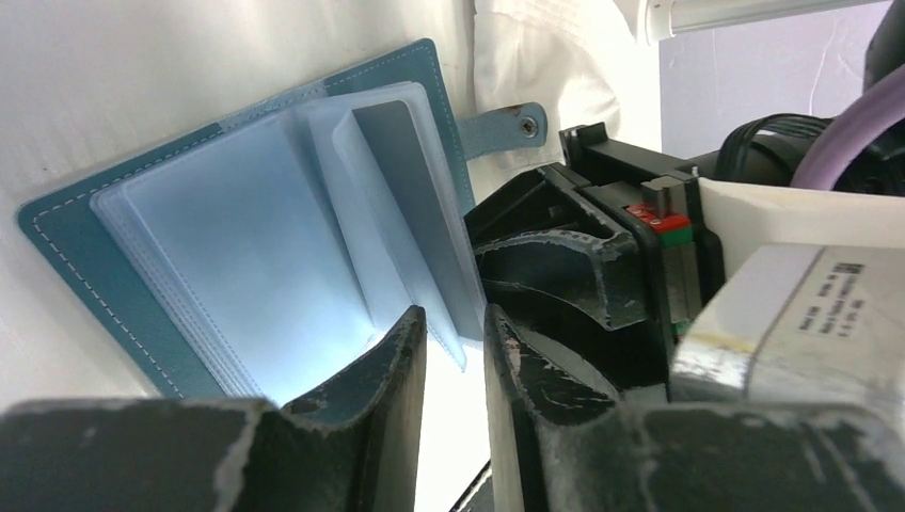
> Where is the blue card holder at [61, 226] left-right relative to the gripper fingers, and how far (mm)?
102 to the left
